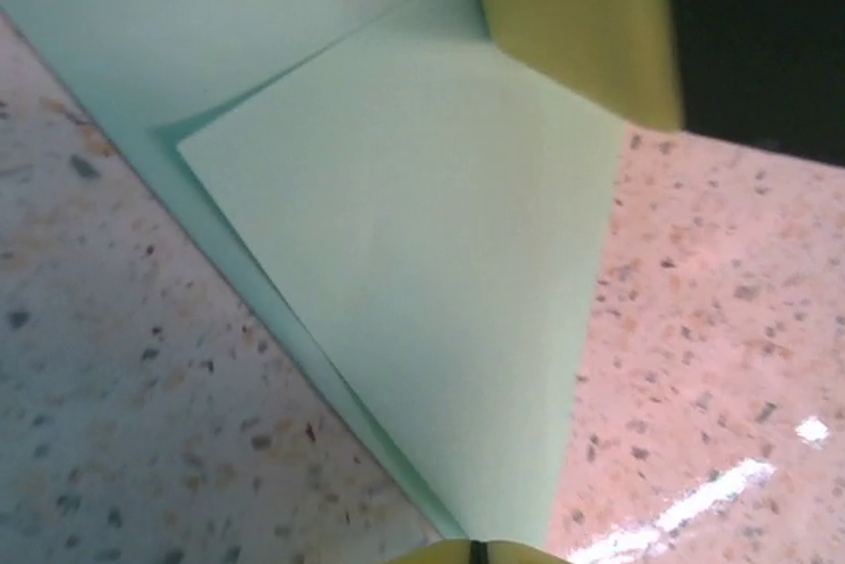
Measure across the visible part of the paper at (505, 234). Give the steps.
Actual span ≈ 5.7 cm
Opposite edges: (334, 362), (618, 152)
Span in pixels = √((618 − 334)² + (362 − 152)²) = 353 px
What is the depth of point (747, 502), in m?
0.137
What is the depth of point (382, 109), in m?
0.084
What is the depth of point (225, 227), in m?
0.079
